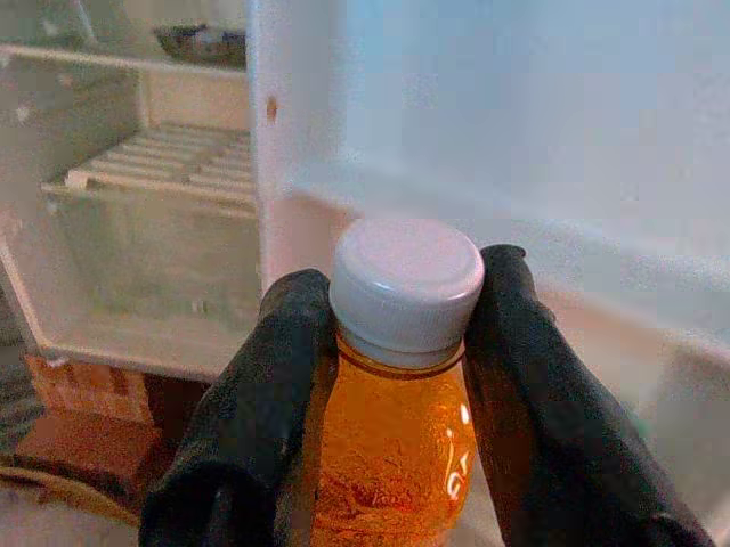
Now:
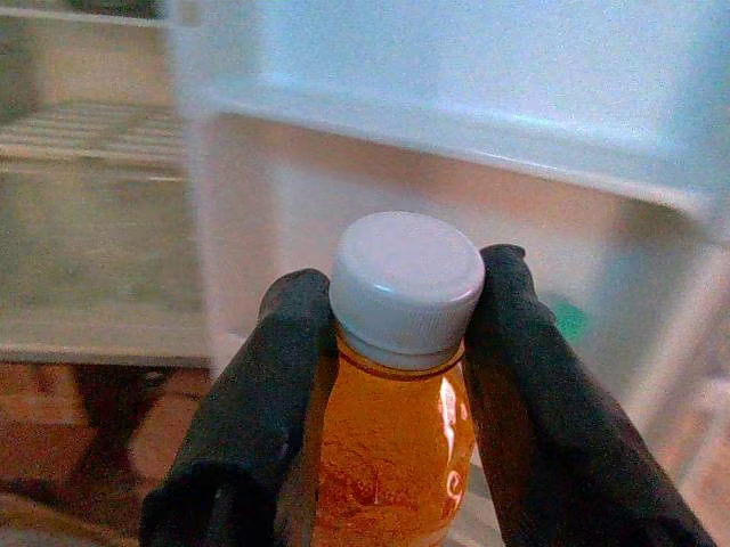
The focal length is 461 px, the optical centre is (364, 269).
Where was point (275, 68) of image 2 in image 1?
[348, 150]
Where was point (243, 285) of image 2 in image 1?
hidden
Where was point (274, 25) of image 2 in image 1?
[350, 109]
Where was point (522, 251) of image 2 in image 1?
on the gripper
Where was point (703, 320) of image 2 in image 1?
out of view
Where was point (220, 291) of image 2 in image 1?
hidden
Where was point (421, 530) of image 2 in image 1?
moved
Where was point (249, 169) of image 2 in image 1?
[316, 238]
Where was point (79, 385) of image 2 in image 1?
[149, 390]
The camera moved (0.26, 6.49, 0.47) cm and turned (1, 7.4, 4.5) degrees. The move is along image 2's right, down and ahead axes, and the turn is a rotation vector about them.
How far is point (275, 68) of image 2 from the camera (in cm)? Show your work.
In image 1: (348, 150)
Lens distortion: small
Without the rotation = (348, 150) rotated by (-1, -7.4, -4.5) degrees = (279, 161)
Shift in y = 161 − 68 = 93 px
Pixels from centre = 161 − 269 = -108 px
Depth = (focal length × move down − pixels from centre × move ahead) ÷ shift = (461 × 6.49 − (-108) × 0.47) ÷ 93 = (2991.89 − (-50.76)) ÷ 93 = 3042.65 ÷ 93 = 32.7 cm
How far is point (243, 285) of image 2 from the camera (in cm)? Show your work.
In image 1: hidden, so can't triangulate
Depth by eye ≈ 41.1 cm
